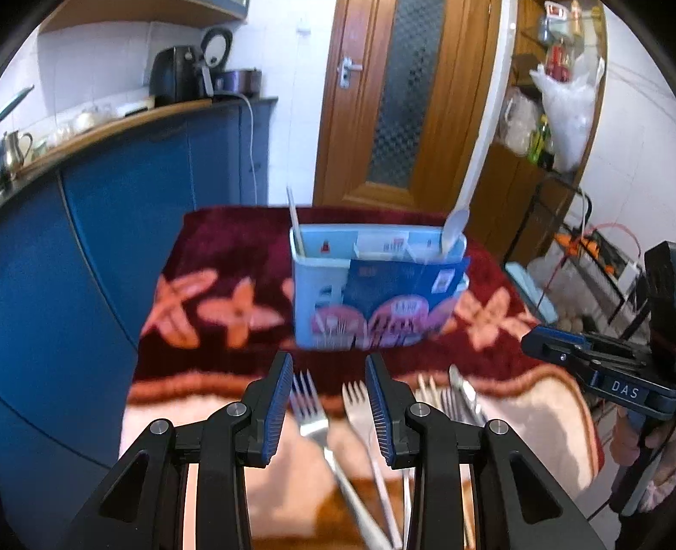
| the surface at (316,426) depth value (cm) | 20.5 |
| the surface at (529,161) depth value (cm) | 76.6 |
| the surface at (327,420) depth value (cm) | 20.9 |
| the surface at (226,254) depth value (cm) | 37.1 |
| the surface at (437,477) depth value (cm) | 4.6 |
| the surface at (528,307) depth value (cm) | 49.4 |
